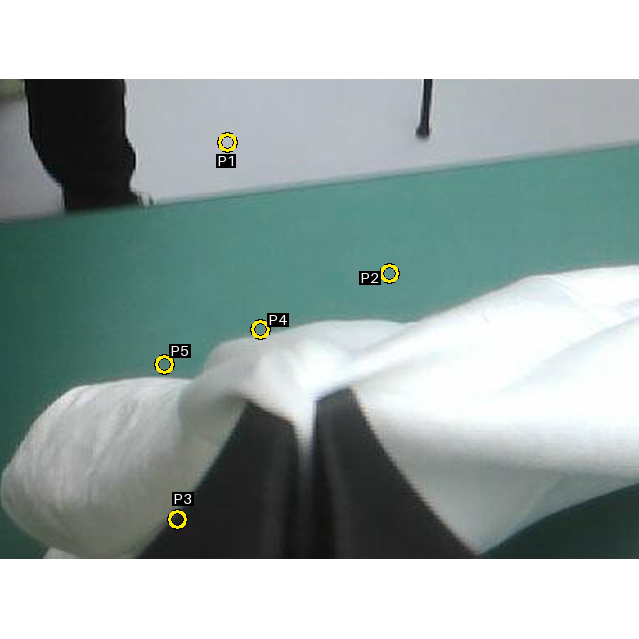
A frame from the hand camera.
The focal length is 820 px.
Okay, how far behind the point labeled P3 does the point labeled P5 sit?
Around 40.2 cm.
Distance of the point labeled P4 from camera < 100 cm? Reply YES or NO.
YES.
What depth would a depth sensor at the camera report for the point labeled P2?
Around 55.0 cm.
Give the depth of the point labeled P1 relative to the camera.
Around 144.5 cm.
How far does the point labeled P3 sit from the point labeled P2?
Around 47.3 cm.
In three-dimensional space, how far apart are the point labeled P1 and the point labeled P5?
Around 102.2 cm.
